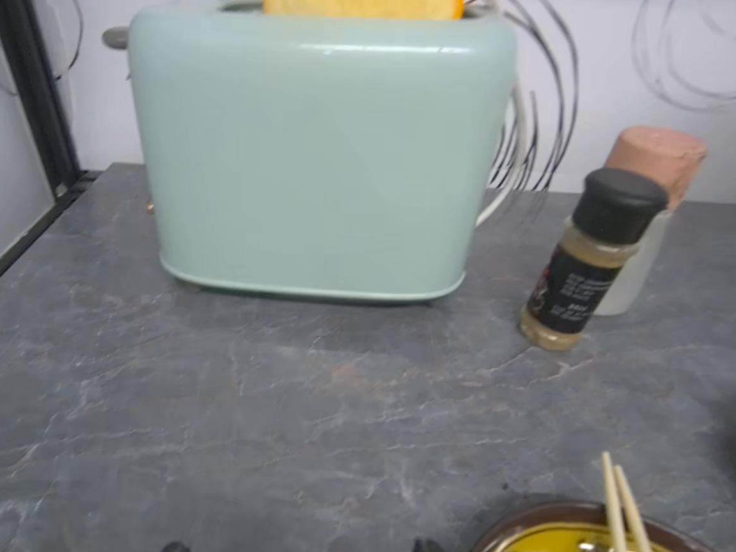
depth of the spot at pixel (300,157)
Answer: I'd estimate 24.6 cm.
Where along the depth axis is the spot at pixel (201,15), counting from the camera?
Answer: The spot at pixel (201,15) sits about 22.5 cm away.
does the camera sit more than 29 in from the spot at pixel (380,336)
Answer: no
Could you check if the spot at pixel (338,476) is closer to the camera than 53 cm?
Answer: yes
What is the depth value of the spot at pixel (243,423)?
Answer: It's 22.6 cm away.
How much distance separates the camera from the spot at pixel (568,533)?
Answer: 19.8 cm or so.
